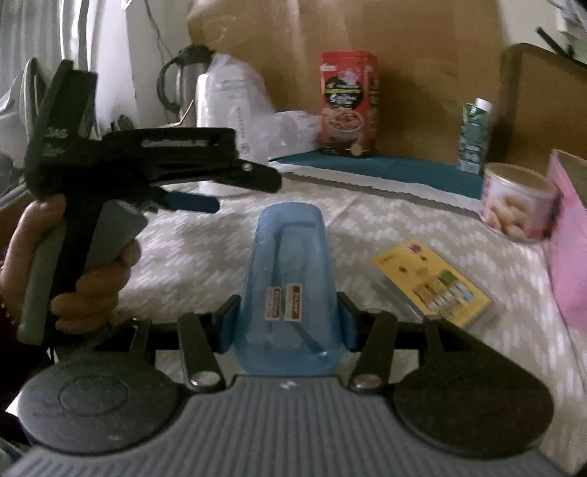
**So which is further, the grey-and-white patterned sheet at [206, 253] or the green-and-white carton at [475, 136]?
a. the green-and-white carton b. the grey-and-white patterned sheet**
a

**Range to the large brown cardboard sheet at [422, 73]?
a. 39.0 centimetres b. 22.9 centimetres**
a

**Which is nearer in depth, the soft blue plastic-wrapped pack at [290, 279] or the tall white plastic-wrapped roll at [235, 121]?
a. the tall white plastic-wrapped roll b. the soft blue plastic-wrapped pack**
b

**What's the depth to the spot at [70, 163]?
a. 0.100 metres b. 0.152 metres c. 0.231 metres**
a

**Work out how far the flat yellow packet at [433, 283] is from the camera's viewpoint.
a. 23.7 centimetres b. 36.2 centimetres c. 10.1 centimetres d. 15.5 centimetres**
d

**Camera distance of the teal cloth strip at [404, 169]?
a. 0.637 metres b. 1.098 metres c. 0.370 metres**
c

